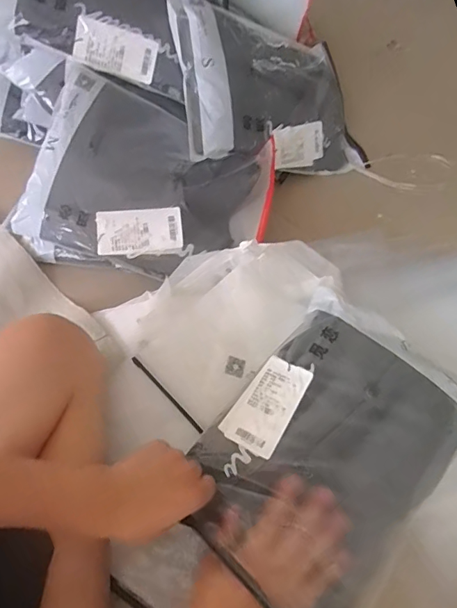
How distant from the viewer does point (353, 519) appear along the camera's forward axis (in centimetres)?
49.9

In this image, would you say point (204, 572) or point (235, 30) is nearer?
point (204, 572)

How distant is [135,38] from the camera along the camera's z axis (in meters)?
0.730

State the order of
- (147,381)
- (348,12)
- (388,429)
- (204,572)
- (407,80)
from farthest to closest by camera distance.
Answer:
(348,12)
(407,80)
(147,381)
(388,429)
(204,572)

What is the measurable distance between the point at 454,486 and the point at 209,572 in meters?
0.329

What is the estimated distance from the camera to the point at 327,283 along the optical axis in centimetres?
67.7

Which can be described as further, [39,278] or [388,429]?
[39,278]

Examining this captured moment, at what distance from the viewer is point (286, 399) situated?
570mm

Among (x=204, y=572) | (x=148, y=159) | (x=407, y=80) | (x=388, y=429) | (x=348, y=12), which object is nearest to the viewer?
(x=204, y=572)

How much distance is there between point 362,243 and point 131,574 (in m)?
0.592

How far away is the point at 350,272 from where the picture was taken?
743 millimetres

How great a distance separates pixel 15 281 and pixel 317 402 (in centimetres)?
47.8

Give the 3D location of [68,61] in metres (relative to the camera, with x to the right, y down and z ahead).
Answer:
(-0.246, -0.374, 0.712)

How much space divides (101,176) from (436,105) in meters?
0.754

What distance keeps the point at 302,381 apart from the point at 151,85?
540 millimetres

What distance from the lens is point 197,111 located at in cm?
71.2

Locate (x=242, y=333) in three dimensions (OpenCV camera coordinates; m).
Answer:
(0.019, 0.042, 0.645)

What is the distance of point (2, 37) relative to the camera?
73.5cm

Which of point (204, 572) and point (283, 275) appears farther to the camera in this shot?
point (283, 275)

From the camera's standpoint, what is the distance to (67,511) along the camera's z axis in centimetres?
42.7

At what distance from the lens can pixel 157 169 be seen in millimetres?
689

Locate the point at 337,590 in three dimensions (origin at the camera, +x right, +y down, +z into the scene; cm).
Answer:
(11.1, 29.2, 47.0)

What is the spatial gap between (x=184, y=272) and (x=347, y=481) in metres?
0.352
